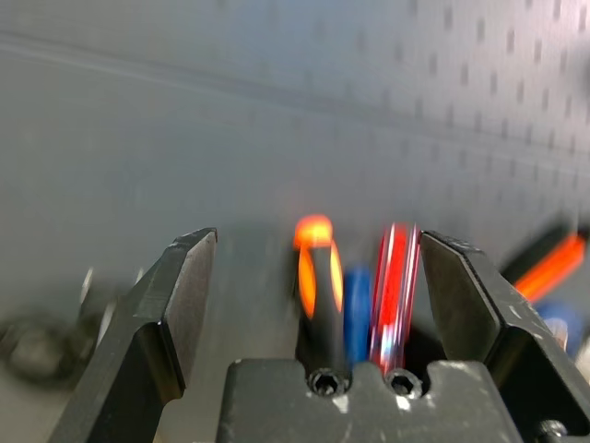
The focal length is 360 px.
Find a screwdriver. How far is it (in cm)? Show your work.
Pixel: (318, 268)
Edges: (300, 296), (342, 293)
Size in pixels = sqrt((342 - 300)^2 + (296 - 293)^2) = 42 px
True size ≈ 2.3 cm
Depth = focal length * true size / size in pixels = 360 * 2.3 / 42 = 19.7 cm
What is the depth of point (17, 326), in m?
0.167
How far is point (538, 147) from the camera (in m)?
0.263
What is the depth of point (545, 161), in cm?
27.1
